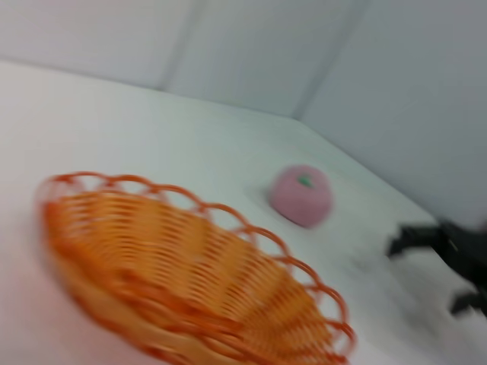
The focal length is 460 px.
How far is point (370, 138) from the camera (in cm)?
84.5
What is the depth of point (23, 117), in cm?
36.4
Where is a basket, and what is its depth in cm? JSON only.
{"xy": [190, 274], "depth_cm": 27.6}
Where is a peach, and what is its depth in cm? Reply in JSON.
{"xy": [301, 196], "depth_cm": 43.4}
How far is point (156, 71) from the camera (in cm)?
58.7
